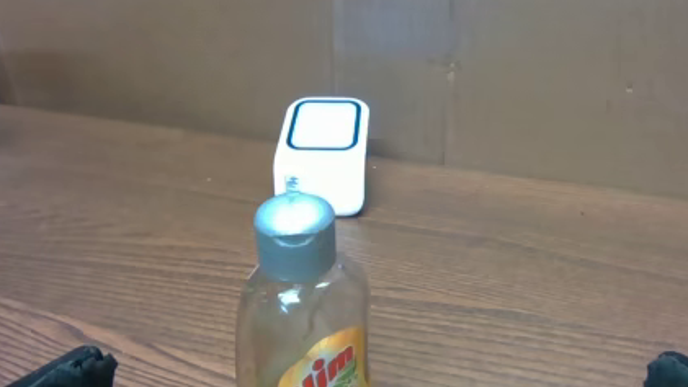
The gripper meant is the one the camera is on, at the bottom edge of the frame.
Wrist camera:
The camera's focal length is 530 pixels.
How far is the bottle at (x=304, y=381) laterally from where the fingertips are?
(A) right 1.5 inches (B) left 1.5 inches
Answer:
B
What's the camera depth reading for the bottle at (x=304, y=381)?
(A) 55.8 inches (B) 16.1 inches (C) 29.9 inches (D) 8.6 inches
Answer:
D
